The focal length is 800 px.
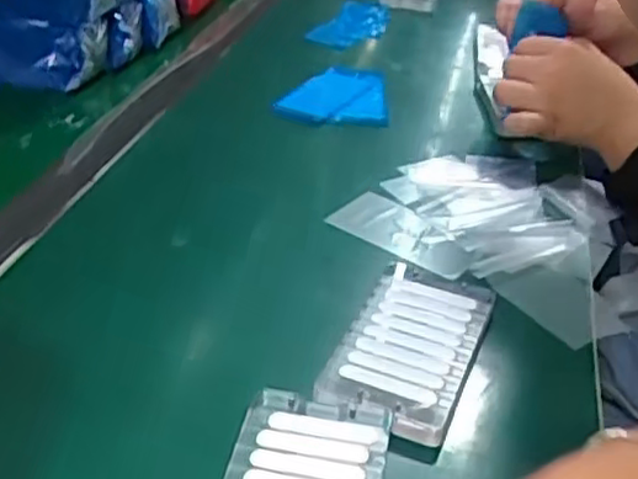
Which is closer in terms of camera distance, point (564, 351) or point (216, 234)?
point (564, 351)

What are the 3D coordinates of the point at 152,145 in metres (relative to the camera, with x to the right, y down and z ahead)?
(-0.133, -0.074, 0.640)

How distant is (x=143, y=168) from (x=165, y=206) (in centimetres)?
6.8

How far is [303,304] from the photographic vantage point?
0.465 m

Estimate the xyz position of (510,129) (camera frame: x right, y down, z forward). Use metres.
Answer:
(0.151, -0.086, 0.629)

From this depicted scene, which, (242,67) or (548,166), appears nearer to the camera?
(548,166)

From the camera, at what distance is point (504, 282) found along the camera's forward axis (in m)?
0.501

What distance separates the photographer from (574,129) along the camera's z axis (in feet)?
2.034

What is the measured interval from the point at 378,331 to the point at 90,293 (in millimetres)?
176

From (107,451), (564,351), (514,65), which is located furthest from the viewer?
(514,65)

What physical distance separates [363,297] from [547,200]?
0.189m

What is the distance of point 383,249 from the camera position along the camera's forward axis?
20.48 inches

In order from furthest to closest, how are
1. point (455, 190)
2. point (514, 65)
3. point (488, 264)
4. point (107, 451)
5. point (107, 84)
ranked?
point (107, 84)
point (514, 65)
point (455, 190)
point (488, 264)
point (107, 451)

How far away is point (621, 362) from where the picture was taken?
1.940 ft

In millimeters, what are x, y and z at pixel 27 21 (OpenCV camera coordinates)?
(-252, -188, 693)

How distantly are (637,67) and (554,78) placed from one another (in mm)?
206

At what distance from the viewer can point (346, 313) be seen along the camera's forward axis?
455mm

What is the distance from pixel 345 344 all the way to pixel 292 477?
0.093 metres

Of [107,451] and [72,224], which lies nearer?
[107,451]

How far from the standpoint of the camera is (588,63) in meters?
0.621

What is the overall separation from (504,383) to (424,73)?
1.309ft

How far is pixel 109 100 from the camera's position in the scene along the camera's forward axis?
0.741 meters

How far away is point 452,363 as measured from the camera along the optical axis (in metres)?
0.419
